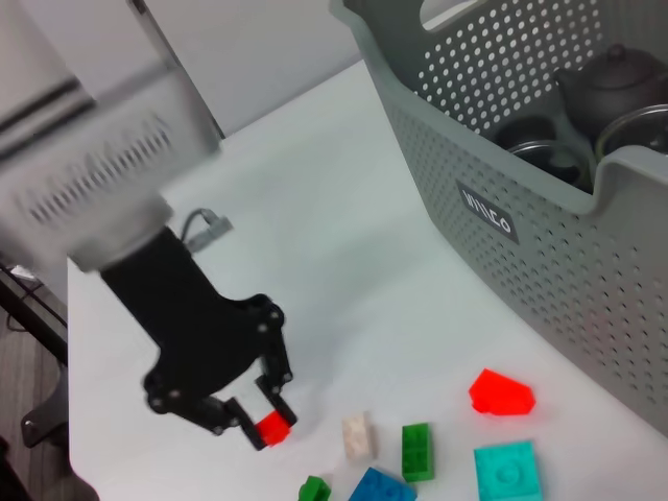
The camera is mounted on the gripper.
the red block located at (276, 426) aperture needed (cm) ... 2
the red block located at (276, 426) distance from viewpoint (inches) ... 16
